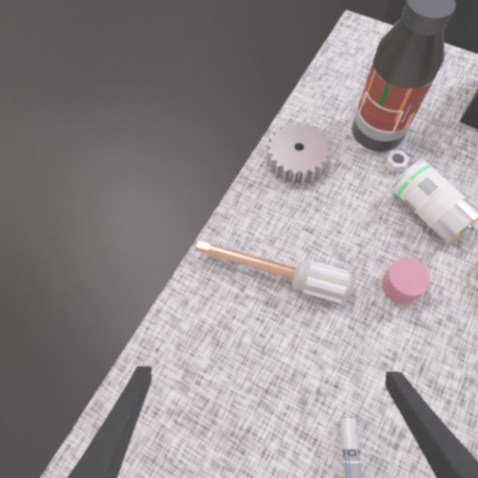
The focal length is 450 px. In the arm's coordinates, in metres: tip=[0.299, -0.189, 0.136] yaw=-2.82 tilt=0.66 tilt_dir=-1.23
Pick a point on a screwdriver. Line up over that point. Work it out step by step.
Screwdriver: at (302, 275)
Where the gripper would land if it went straight down: (255, 415)
Gap right in the image ≈ 0.033 m
Gap up in the image ≈ 0.093 m
Image right, in the arm's axes = (cos(yaw), sin(yaw)) = (cos(-2.82), sin(-2.82)) = (-0.949, -0.316)
Image up, in the arm's axes = (-sin(yaw), cos(yaw)) = (0.316, -0.949)
Move = gap right × image right + gap up × image up = 0.033 × (-0.949, -0.316) + 0.093 × (0.316, -0.949) = (-0.002, -0.099) m
New position = tip + move = (0.299, -0.189) + (-0.002, -0.099) = (0.297, -0.288) m
Length of the move = √((-0.002)² + (-0.099)²) = 0.099 m
Lined up already (within 0.02 m)? 0.099 ≥ 0.02, so no
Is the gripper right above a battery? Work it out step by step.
Battery: at (351, 447)
Where the gripper would land if it went straight down: (255, 415)
Gap right in the image ≈ 0.060 m
Gap up in the image ≈ -0.018 m
Image right, in the arm's axes = (cos(yaw), sin(yaw)) = (cos(-2.82), sin(-2.82)) = (-0.949, -0.316)
Image up, in the arm's axes = (-sin(yaw), cos(yaw)) = (0.316, -0.949)
Move = gap right × image right + gap up × image up = 0.060 × (-0.949, -0.316) + (-0.018) × (0.316, -0.949) = (-0.063, -0.002) m
New position = tip + move = (0.299, -0.189) + (-0.063, -0.002) = (0.236, -0.191) m
Length of the move = √((-0.063)² + (-0.002)²) = 0.063 m
Lined up (within 0.02 m)? 0.063 ≥ 0.02, so no
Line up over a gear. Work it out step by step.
Gear: at (298, 153)
Where the gripper would land if it went straight down: (255, 415)
Gap right in the image ≈ 0.036 m
Gap up in the image ≈ 0.203 m
Image right, in the arm's axes = (cos(yaw), sin(yaw)) = (cos(-2.82), sin(-2.82)) = (-0.949, -0.316)
Image up, in the arm's axes = (-sin(yaw), cos(yaw)) = (0.316, -0.949)
Move = gap right × image right + gap up × image up = 0.036 × (-0.949, -0.316) + 0.203 × (0.316, -0.949) = (0.030, -0.204) m
New position = tip + move = (0.299, -0.189) + (0.030, -0.204) = (0.329, -0.393) m
Length of the move = √(0.030² + (-0.204)²) = 0.206 m
Lined up already (within 0.02 m)? 0.206 ≥ 0.02, so no
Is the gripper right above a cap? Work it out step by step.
Cap: at (405, 280)
Where the gripper would land if it went straight down: (255, 415)
Gap right in the image ≈ 0.107 m
Gap up in the image ≈ 0.091 m
Image right, in the arm's axes = (cos(yaw), sin(yaw)) = (cos(-2.82), sin(-2.82)) = (-0.949, -0.316)
Image up, in the arm's axes = (-sin(yaw), cos(yaw)) = (0.316, -0.949)
Move = gap right × image right + gap up × image up = 0.107 × (-0.949, -0.316) + 0.091 × (0.316, -0.949) = (-0.073, -0.120) m
New position = tip + move = (0.299, -0.189) + (-0.073, -0.120) = (0.226, -0.309) m
Length of the move = √((-0.073)² + (-0.120)²) = 0.140 m
Lined up (within 0.02 m)? 0.140 ≥ 0.02, so no
